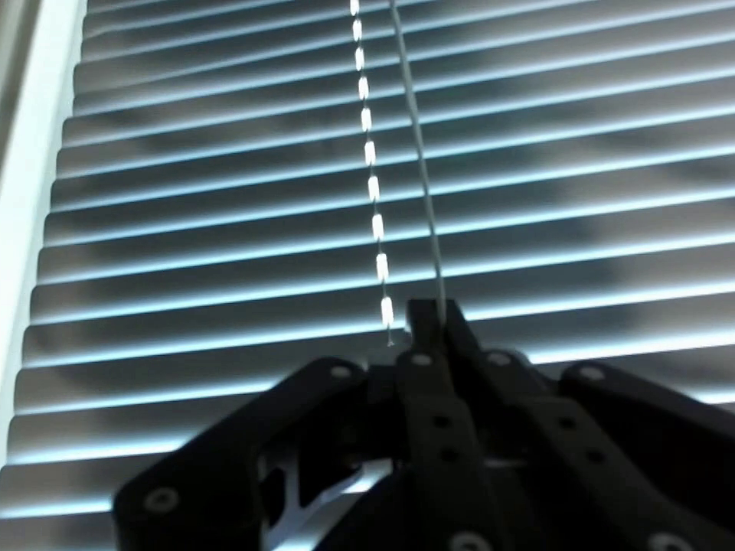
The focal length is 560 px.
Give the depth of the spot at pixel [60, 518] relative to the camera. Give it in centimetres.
25.2 cm

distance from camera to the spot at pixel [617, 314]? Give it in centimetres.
27.9 cm

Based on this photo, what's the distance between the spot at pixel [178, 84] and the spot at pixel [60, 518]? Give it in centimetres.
27.0 cm

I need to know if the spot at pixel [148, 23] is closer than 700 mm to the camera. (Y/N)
Y

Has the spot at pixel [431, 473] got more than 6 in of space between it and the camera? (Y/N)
N

